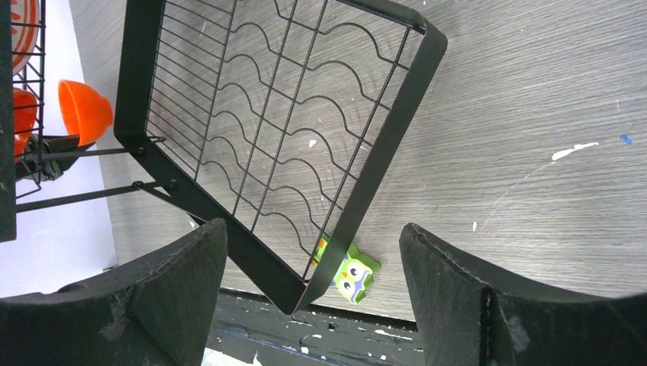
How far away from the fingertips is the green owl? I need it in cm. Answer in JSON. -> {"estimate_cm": 20.7}
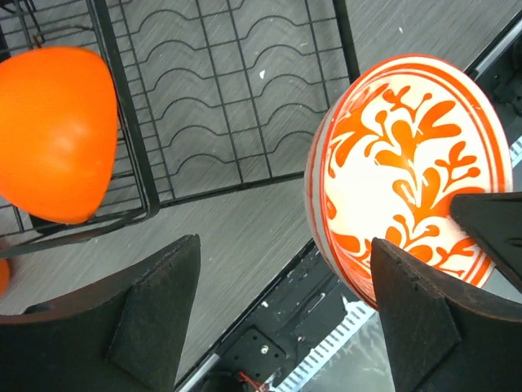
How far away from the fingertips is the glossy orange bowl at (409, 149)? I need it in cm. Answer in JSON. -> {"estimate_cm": 8.9}
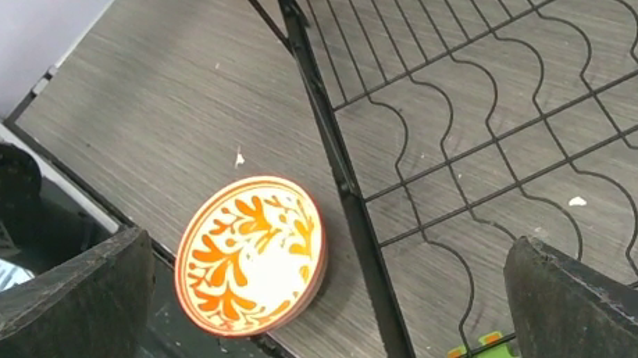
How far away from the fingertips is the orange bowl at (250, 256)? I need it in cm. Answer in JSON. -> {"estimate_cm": 31.8}
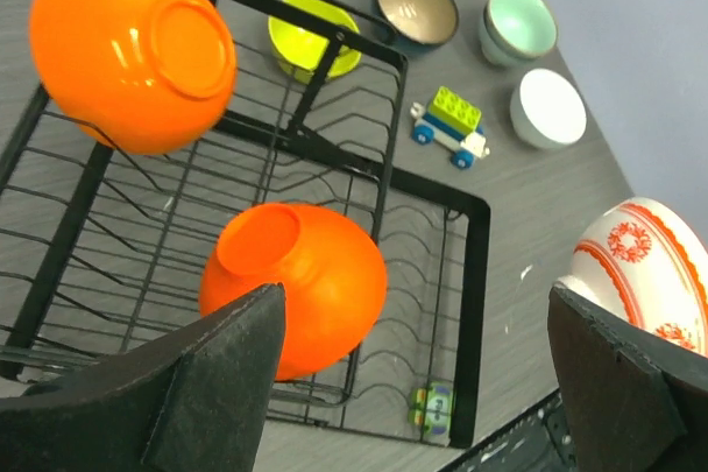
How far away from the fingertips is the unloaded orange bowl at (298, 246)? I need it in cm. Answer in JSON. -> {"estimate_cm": 13.0}
